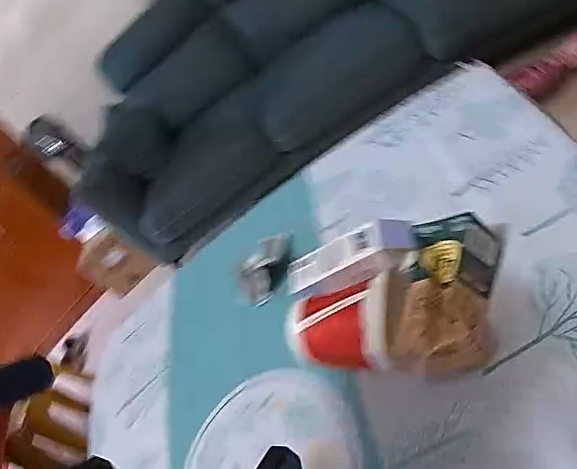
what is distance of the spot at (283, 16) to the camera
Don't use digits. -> One hundred ninety-three centimetres
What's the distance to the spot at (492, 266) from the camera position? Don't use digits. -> Thirty centimetres
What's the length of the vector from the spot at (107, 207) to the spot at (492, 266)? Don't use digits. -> One hundred seventy-five centimetres
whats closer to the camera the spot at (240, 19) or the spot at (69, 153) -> The spot at (240, 19)
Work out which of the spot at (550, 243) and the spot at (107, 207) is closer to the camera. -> The spot at (550, 243)
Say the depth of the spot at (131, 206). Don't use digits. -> One hundred eighty-seven centimetres
